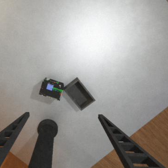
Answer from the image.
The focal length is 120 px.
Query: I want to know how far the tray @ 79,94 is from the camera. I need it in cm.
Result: 50.8
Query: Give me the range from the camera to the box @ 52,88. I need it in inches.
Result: 15.7
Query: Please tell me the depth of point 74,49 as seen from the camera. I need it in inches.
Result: 18.5
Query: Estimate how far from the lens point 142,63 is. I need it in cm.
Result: 52.9
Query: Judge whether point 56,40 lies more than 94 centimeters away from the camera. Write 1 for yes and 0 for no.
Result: 0
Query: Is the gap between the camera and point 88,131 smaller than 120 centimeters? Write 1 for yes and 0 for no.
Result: 1
